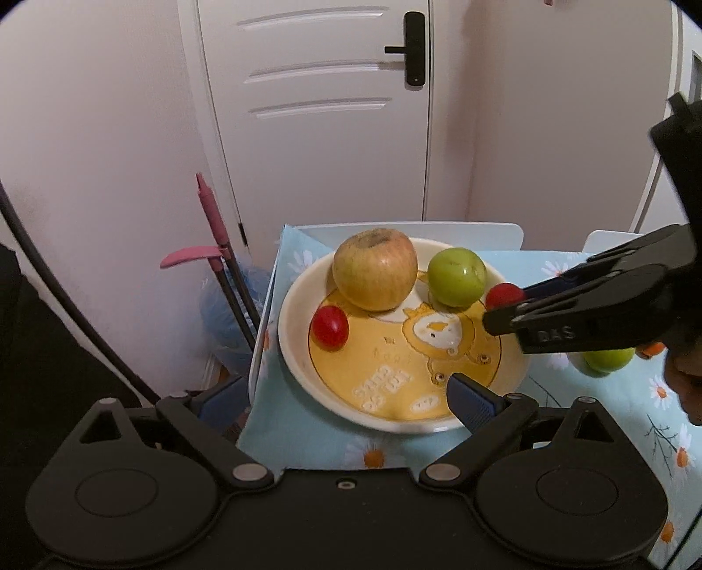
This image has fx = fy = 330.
When you look at this picture and think about how far things are from the camera, which would you say is nearer, the small red tomato at (330, 328) or the white door at (316, 110)?
=> The small red tomato
is the pink-handled mop at (211, 211) closer than 80 centimetres to the camera
=> Yes
what is distance of the large yellow-red apple at (375, 270) to the camera
=> 24.8 centimetres
What's the depth of the spot at pixel (482, 409) in this frame?
=> 10.4 centimetres
Let me know how far beyond the spot at pixel (553, 446) the spot at pixel (559, 120) sits along the viewing direction.
=> 48.1 centimetres
At what distance from the camera does the green apple at (456, 276) appear?
=> 25.8 centimetres
If I'm looking through this camera, how far away is the spot at pixel (302, 73)?
=> 88.8 centimetres
How much distance separates the camera from the spot at pixel (181, 319)?
=> 93.0 centimetres
